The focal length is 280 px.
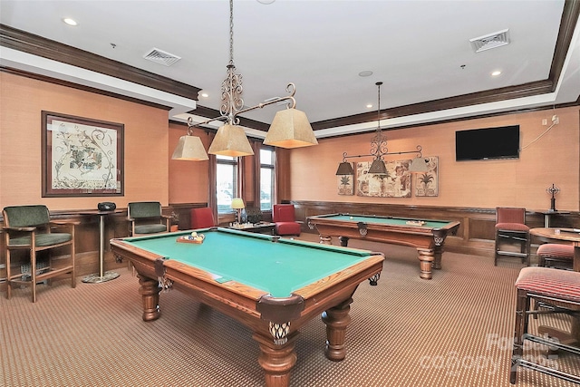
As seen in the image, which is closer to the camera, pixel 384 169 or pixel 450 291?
pixel 450 291

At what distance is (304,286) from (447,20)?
327cm

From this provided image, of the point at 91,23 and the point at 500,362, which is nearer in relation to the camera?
the point at 500,362

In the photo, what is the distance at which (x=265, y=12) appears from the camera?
9.43 feet

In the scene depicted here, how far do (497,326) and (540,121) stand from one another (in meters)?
4.40

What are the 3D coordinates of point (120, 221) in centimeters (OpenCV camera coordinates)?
(-287, 48, 469)

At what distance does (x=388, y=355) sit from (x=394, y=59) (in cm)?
370

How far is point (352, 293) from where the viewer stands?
2.04m

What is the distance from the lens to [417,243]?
13.6ft

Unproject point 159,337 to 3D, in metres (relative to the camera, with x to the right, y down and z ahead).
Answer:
(-1.18, 1.31, 2.51)

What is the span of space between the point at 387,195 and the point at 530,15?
442 cm

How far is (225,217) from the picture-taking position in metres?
7.14

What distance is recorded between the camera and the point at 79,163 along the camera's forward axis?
421 centimetres

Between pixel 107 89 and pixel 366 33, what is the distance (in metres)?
3.82

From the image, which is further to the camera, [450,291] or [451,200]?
[451,200]

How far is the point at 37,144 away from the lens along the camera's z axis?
3820mm

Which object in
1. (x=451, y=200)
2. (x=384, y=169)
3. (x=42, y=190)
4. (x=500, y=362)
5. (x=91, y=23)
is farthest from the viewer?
(x=451, y=200)

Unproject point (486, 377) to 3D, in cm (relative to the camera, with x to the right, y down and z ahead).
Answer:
(139, 130, 195)

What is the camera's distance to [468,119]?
5805 mm

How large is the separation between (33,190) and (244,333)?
141 inches

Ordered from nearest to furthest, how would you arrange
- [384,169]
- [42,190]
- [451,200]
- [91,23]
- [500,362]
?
[500,362], [91,23], [42,190], [384,169], [451,200]

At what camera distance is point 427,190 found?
20.6 ft

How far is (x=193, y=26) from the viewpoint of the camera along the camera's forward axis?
3.15 meters
